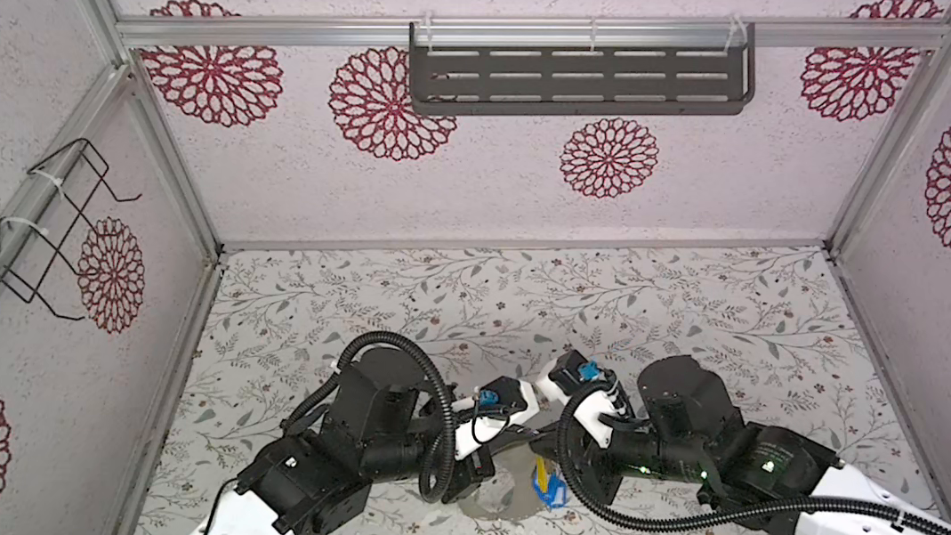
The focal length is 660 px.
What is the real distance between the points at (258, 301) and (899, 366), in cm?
110.6
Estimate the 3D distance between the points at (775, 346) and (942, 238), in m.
0.290
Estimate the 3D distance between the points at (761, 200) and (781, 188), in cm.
4.1
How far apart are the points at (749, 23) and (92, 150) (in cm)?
90.2
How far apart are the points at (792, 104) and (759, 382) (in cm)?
45.0
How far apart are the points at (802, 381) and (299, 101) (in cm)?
91.6
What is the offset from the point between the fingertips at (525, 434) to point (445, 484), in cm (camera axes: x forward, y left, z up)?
-5.8, 8.1, -3.7
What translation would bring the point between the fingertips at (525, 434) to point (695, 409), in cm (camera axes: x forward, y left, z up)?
-15.7, -13.3, 5.0
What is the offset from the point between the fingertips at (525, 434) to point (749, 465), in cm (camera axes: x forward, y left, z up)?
-16.2, -17.6, 0.6
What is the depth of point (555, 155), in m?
1.145
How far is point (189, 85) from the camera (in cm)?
102.3
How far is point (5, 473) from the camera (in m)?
0.766
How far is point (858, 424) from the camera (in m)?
1.005
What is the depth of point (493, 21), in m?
0.943
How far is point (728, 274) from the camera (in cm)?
119.5
